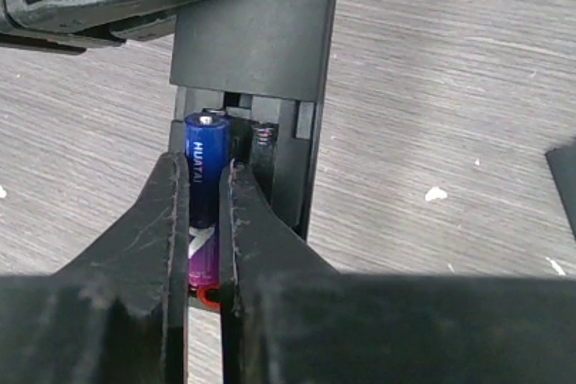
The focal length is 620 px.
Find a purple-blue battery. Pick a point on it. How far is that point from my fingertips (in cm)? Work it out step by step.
Where the fingertips would meet: at (208, 177), depth ≈ 14.9 cm
Purple-blue battery: at (206, 125), depth ≈ 13.8 cm
Ahead = object depth − fingertip depth = 13.8 − 14.9 = -1.1 cm
Right of the fingertips ≈ 0.0 cm
Down from the fingertips ≈ -1.3 cm
Distance = √(ahead² + right² + down²) = √((-1.1)² + 0.0² + (-1.3)²) = 1.7 cm
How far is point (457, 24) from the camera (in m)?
0.34
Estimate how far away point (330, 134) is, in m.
0.35
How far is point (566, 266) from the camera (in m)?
0.29
